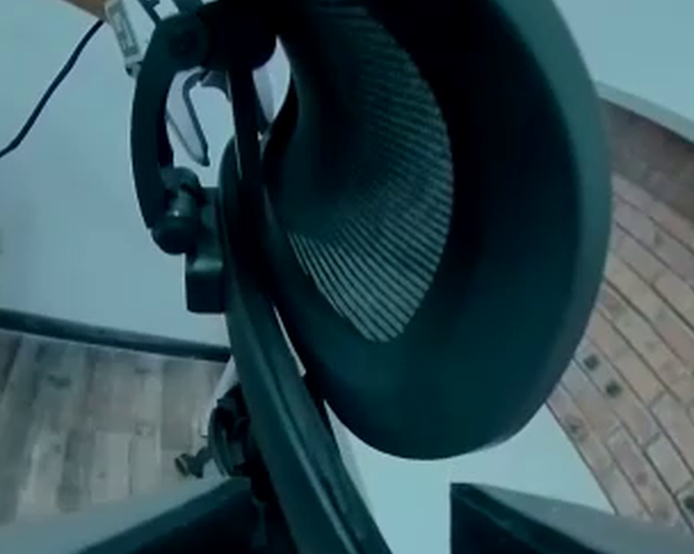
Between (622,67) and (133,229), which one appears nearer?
(622,67)

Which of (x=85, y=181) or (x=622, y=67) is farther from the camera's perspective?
(x=85, y=181)

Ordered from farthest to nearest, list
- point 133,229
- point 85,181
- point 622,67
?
1. point 133,229
2. point 85,181
3. point 622,67

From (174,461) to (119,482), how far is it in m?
0.195

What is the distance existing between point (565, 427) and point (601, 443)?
96mm

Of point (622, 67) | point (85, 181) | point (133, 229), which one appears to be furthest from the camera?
point (133, 229)

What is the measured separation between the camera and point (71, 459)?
788mm

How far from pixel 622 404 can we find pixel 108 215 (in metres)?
1.411

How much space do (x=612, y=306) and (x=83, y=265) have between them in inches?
58.36

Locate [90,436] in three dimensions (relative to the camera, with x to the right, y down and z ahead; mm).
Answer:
(-820, 493, 875)

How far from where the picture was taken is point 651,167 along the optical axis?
2.191 feet

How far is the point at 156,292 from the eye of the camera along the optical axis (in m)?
1.126

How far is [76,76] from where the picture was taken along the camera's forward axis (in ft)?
2.097

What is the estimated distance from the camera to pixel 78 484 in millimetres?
747

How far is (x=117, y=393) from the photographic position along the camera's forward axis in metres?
1.047

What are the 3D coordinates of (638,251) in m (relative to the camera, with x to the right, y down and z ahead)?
(0.671, -0.070, 0.663)

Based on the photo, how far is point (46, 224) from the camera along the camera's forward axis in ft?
2.689

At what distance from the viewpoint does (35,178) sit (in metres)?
0.736

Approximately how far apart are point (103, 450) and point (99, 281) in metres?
0.549

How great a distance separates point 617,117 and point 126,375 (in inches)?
70.02

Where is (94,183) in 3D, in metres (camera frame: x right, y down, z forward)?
(-0.689, -0.269, 0.818)

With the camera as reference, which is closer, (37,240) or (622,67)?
(622,67)

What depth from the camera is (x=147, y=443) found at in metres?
0.978
